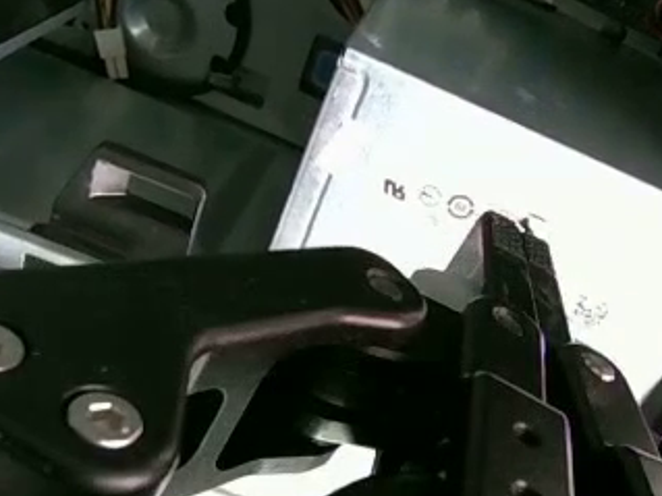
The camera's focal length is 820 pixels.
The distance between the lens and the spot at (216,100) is 37 cm.
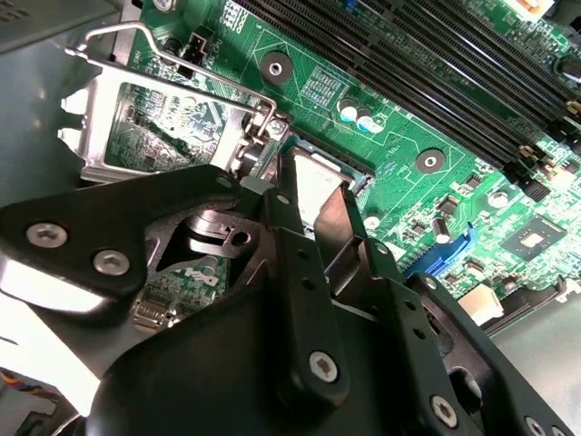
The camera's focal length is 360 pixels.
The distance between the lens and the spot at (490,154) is 14 cm.
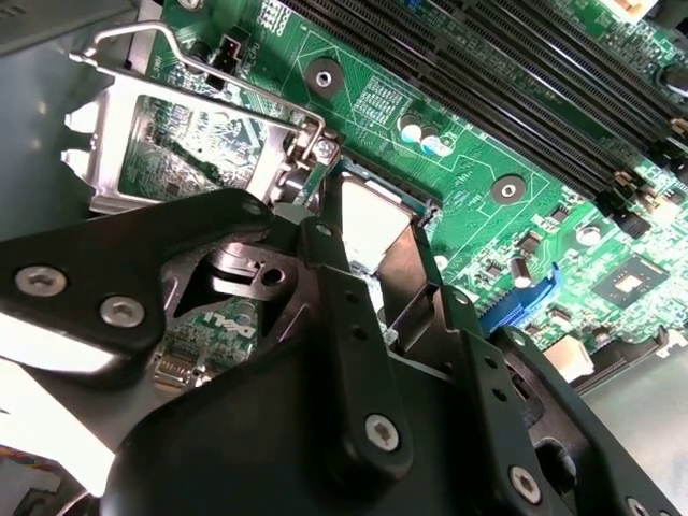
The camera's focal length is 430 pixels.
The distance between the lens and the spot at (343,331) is 8 cm.
